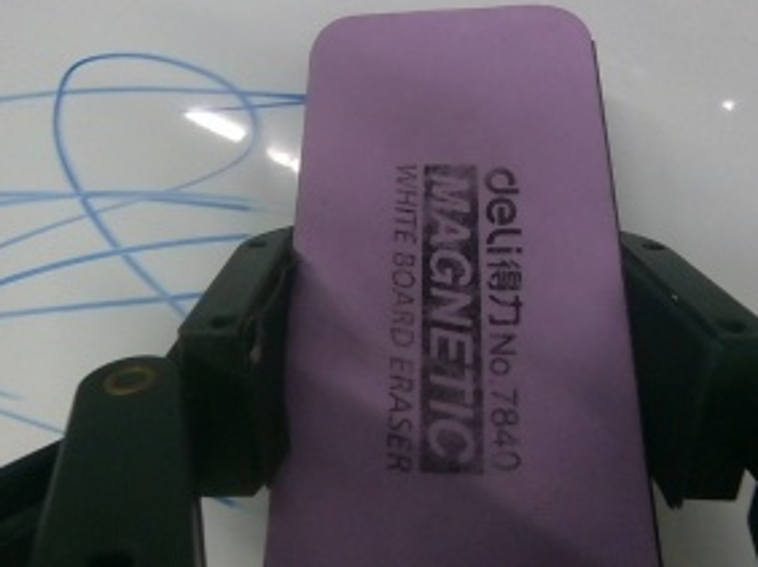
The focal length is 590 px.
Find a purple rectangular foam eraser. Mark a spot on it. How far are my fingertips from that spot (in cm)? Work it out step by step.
Where the fingertips would meet: at (435, 278), depth ≈ 11.2 cm
Purple rectangular foam eraser: at (466, 455), depth ≈ 7.1 cm
Ahead = object depth - fingertip depth = 7.1 - 11.2 = -4.1 cm
Right of the fingertips ≈ 0.1 cm
Down from the fingertips ≈ 1.9 cm
Distance = √(ahead² + right² + down²) = √((-4.1)² + 0.1² + 1.9²) = 4.5 cm
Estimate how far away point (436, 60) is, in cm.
8.9
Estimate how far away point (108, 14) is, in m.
0.144
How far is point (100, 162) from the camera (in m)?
0.129
